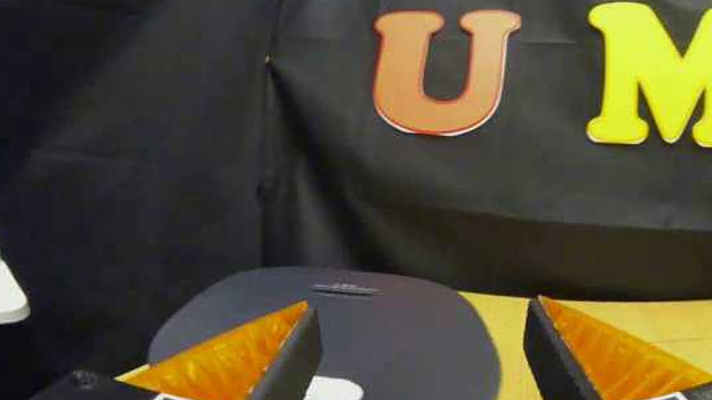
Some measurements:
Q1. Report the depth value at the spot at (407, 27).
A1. 79.8 cm

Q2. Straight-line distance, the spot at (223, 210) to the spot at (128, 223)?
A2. 22.2 cm

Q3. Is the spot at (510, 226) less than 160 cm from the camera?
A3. yes

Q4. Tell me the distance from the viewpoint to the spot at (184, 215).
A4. 87.6 cm

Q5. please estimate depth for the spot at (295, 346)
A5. 12.7 cm

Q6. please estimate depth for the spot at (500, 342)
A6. 56.3 cm

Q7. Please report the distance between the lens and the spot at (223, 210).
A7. 92.6 cm

